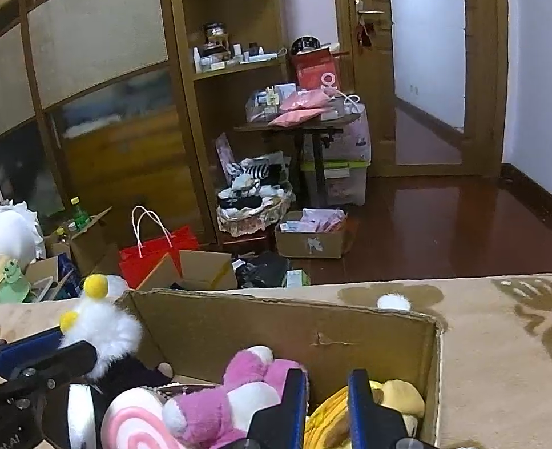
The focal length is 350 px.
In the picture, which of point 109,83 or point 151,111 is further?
point 151,111

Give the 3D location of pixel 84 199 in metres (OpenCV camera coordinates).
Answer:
(-0.907, -0.153, 1.493)

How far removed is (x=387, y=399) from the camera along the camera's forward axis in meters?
0.178

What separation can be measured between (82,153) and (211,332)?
1479 millimetres

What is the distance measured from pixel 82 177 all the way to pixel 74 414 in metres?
1.538

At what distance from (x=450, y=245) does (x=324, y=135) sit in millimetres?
649

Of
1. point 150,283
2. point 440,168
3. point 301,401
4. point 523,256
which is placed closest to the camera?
point 301,401

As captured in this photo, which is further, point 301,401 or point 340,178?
point 340,178

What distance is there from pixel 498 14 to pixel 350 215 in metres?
1.408

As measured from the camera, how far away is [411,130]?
1.815 m

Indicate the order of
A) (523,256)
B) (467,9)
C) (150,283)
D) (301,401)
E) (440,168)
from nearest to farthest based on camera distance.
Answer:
1. (301,401)
2. (150,283)
3. (523,256)
4. (467,9)
5. (440,168)

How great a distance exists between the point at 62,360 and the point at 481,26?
6.784 ft

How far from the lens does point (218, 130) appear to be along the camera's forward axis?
4.557 ft

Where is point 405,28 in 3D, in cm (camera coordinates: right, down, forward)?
(61.7, -106.2, 156.2)

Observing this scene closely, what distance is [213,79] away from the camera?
131.2 centimetres

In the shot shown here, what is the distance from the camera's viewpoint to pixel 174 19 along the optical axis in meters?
1.068

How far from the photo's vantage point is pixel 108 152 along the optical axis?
140.6 centimetres

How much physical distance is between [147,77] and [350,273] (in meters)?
1.105

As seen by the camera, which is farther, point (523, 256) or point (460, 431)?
point (523, 256)

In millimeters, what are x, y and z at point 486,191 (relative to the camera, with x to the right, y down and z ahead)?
(1127, -226, 1680)

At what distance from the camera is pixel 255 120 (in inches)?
47.98

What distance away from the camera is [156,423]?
16.7 centimetres

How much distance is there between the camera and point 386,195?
1.729 meters
